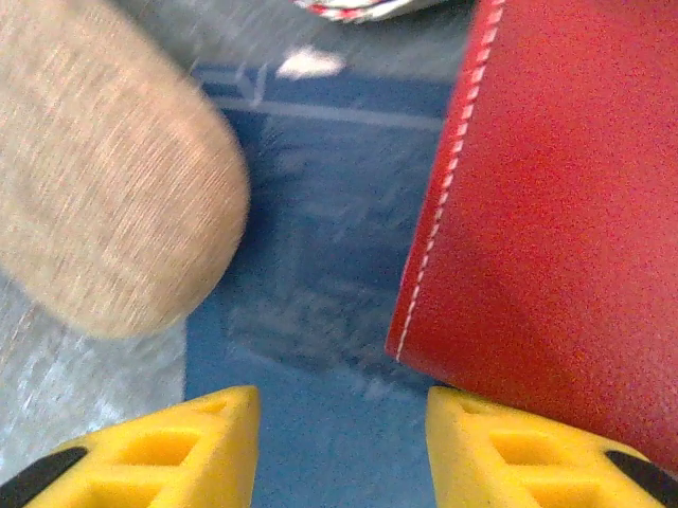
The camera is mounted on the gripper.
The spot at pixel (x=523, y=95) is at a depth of 7 centimetres.
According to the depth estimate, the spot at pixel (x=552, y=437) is 7 centimetres from the camera.
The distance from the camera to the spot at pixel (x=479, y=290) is 7 centimetres.
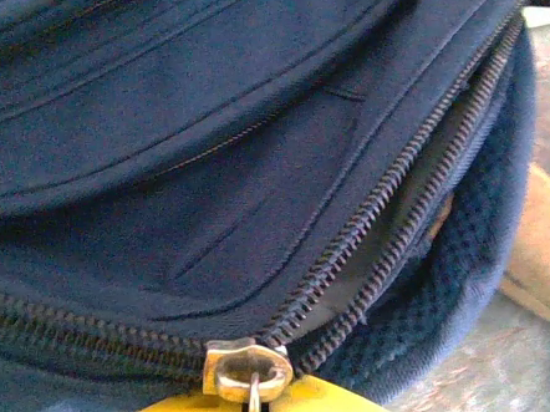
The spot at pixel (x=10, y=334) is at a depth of 9 centimetres.
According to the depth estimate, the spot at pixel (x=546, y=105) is 34 centimetres from the camera.
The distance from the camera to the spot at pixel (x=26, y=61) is 13 centimetres.
